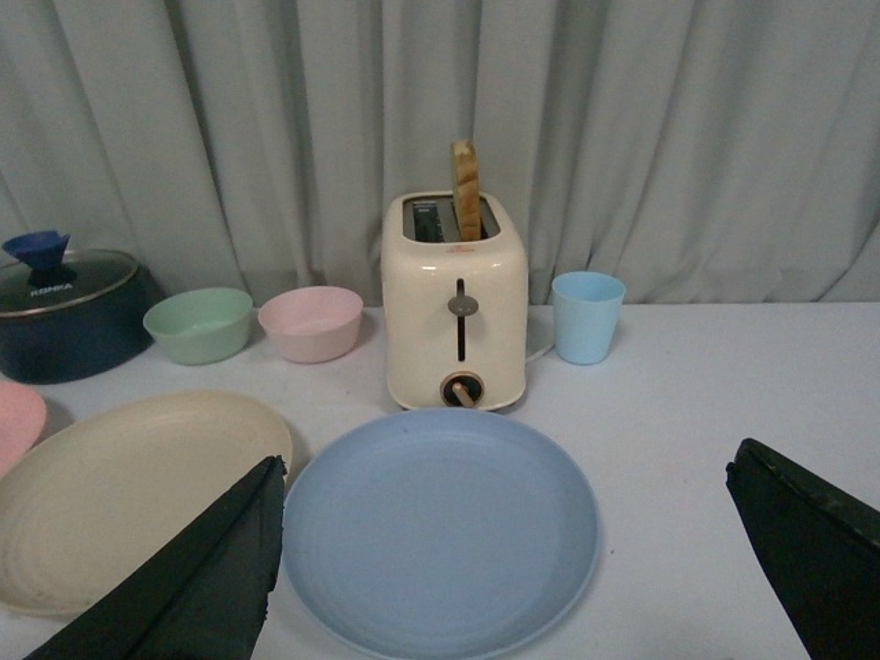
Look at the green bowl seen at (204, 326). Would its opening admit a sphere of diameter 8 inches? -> No.
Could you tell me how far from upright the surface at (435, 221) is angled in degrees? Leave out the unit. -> 89
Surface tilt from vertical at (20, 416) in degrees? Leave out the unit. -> 59
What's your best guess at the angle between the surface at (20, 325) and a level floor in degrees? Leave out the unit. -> 86
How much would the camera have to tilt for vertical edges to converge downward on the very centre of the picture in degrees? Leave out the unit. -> 60
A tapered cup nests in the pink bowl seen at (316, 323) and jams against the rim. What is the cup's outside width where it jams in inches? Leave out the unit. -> 4
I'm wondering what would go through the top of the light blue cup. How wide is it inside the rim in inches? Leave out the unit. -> 3
